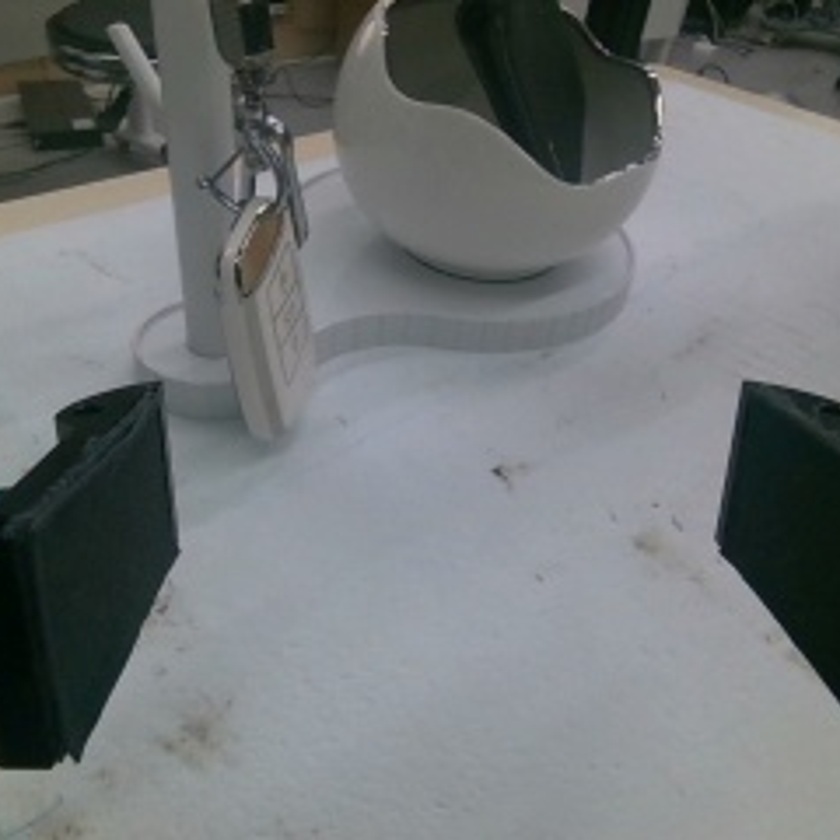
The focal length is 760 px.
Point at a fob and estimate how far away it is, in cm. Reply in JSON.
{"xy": [264, 306], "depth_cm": 21.4}
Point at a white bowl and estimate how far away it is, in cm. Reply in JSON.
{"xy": [456, 194], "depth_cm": 27.7}
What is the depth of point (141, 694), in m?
0.18
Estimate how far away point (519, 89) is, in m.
0.26
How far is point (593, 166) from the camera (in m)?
0.34
